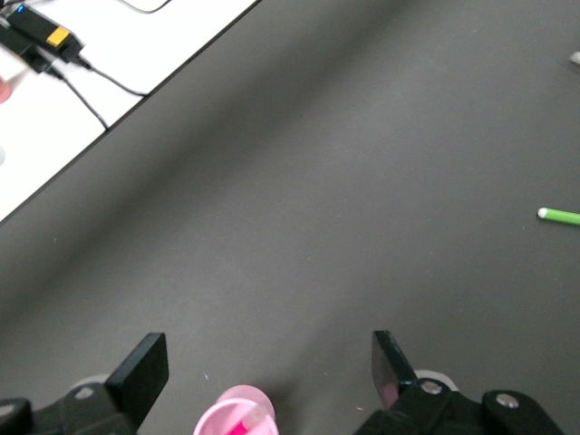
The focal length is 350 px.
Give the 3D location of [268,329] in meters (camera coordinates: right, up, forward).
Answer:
(-0.033, -0.150, 0.486)

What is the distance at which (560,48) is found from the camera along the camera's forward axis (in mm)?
652

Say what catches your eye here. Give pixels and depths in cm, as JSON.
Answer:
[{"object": "pink cup", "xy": [222, 418], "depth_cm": 39.9}]

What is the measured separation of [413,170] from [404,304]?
0.695 feet

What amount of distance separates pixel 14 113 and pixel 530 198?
0.83 m

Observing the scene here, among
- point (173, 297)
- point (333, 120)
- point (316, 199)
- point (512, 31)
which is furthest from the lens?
point (512, 31)

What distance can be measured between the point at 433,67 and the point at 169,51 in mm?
464

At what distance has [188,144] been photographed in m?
0.55

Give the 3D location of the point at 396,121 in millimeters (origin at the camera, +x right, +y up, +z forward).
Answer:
(174, 167, 587)

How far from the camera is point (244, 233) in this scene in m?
0.52

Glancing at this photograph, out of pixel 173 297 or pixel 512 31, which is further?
pixel 512 31

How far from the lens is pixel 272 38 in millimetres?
618

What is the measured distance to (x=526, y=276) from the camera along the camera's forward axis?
20.81 inches

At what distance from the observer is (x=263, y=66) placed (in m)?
0.60

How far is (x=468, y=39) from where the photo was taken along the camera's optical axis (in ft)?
2.11

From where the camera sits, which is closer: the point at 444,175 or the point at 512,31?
the point at 444,175

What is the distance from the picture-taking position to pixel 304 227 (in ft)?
1.73

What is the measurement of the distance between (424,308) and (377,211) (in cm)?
15.8
